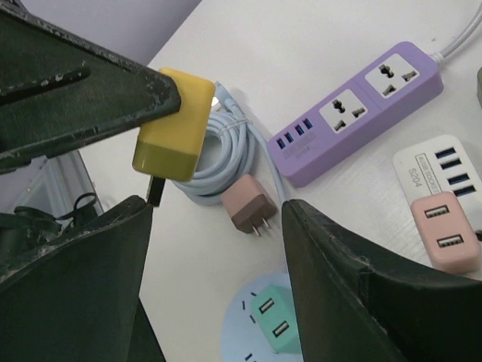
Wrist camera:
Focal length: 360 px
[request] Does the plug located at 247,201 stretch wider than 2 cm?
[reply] Yes
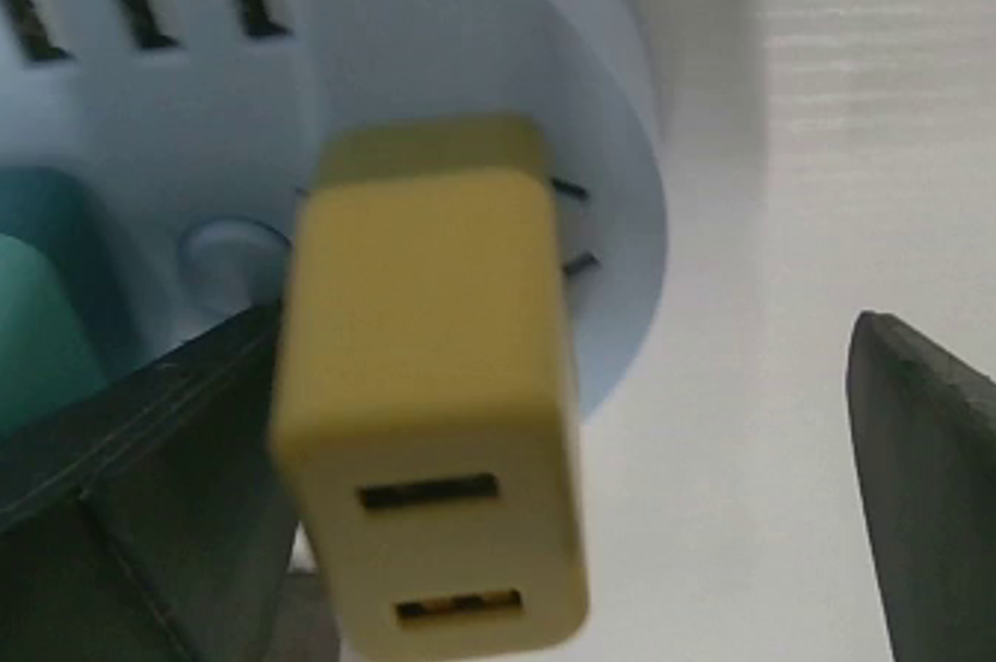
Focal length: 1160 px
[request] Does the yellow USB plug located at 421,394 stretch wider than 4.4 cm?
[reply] No
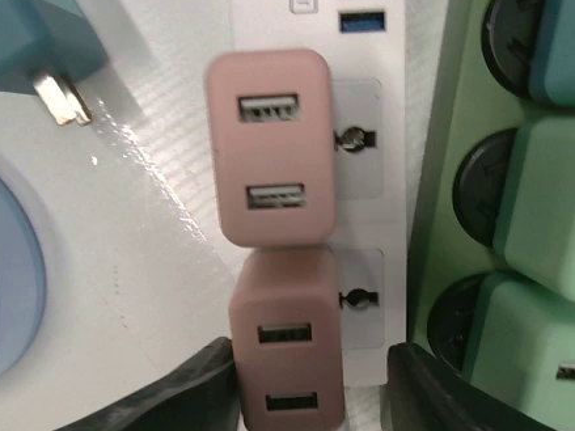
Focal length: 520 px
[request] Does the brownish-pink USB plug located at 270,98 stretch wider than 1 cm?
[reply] Yes
